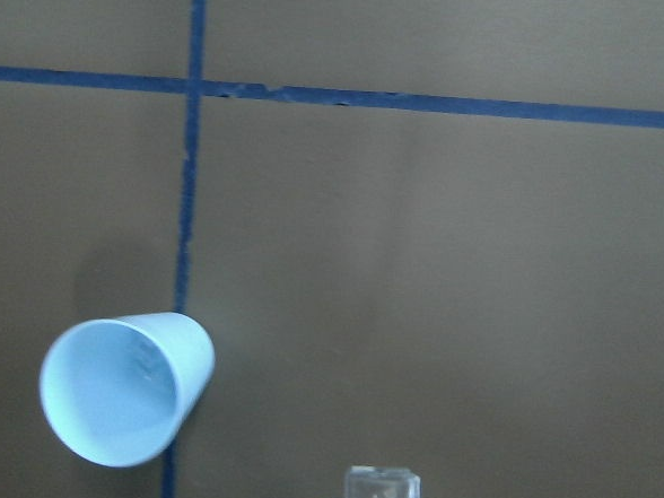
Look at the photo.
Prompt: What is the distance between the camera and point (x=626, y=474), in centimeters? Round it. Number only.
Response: 33

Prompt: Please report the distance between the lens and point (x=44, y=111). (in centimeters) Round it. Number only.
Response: 35

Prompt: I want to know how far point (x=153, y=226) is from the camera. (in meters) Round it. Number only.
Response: 0.35

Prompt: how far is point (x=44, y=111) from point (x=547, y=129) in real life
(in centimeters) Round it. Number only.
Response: 33

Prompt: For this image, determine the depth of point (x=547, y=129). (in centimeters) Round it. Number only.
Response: 32

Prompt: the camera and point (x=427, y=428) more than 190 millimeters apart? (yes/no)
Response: Yes.

